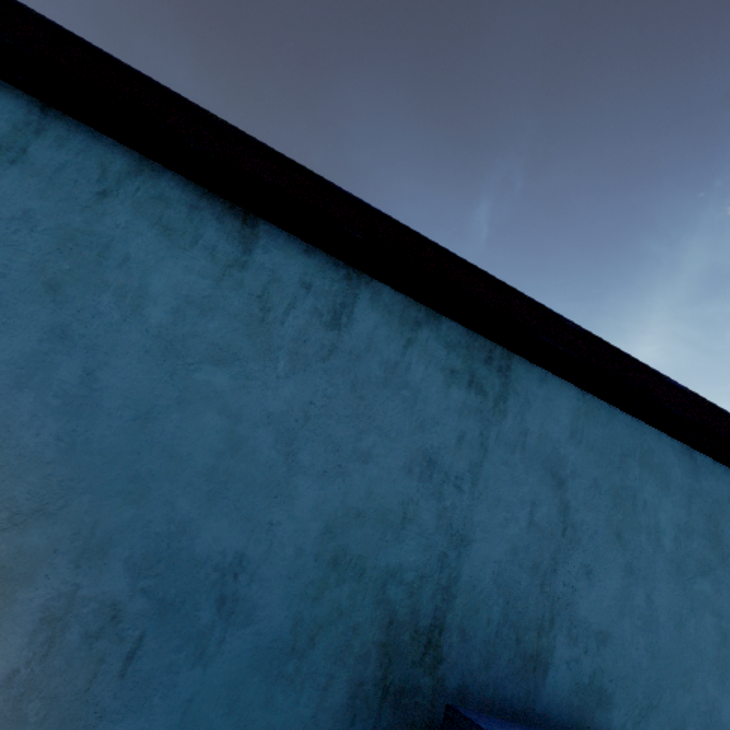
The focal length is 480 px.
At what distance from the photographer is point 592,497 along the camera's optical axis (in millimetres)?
2166

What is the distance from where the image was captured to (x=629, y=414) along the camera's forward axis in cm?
239

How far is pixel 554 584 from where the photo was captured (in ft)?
6.46

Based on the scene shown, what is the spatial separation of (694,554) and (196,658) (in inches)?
91.5

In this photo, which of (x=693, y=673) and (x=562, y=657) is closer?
(x=562, y=657)

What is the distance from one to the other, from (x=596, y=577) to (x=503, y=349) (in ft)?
3.62

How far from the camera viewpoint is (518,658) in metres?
1.82

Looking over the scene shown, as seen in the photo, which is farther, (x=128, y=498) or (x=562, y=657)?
(x=562, y=657)

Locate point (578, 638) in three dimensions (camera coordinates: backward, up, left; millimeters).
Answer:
(-1933, -1166, -910)

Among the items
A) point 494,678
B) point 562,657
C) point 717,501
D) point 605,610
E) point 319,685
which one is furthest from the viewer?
point 717,501

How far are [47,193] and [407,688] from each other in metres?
2.14

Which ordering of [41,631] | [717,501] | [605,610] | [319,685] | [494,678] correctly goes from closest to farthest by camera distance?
[41,631] < [319,685] < [494,678] < [605,610] < [717,501]

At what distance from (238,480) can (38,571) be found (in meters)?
0.61

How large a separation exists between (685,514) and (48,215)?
10.00ft

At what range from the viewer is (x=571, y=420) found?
2.25m

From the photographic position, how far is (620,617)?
2.03m

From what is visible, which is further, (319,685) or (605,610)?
(605,610)

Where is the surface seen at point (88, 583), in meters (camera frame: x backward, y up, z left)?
(-1.45, -0.66, 0.82)

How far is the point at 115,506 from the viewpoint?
5.01ft

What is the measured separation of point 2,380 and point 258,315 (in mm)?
817

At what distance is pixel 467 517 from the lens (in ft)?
6.31

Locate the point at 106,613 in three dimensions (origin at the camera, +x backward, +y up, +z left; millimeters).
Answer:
(-1437, -747, 771)

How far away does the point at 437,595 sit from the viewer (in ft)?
5.86
